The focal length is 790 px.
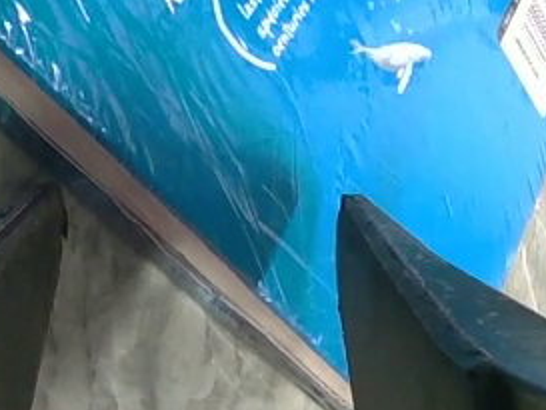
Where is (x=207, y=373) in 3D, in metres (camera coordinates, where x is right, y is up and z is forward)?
(-0.015, -0.038, 0.184)

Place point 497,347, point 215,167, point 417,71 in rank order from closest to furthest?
point 497,347 < point 215,167 < point 417,71

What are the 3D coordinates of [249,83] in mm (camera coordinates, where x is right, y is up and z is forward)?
(-5, 24, 152)

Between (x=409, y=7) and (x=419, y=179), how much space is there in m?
0.041

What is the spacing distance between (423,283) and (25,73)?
6.8cm

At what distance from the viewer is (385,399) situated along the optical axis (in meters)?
0.106

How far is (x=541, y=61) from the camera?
229mm

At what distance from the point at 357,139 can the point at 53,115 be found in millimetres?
72

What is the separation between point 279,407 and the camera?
0.201 m

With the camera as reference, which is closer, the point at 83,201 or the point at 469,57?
the point at 83,201

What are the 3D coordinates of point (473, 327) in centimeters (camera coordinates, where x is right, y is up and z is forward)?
(2.1, -1.3, 8.8)

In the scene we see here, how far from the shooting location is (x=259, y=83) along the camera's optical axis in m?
0.154

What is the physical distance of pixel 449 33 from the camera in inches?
7.74

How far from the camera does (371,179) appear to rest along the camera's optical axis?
178 millimetres

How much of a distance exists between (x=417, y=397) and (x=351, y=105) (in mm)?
94

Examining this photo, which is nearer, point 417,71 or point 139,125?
point 139,125

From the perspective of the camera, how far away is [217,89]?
14.6 cm

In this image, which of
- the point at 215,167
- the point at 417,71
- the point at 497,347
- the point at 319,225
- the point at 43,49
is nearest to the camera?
the point at 497,347

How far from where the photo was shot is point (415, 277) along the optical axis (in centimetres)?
10.3

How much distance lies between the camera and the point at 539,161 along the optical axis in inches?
9.02

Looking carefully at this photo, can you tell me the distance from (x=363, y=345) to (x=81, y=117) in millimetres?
58

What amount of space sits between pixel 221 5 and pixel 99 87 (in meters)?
0.032

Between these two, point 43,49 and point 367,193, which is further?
point 367,193
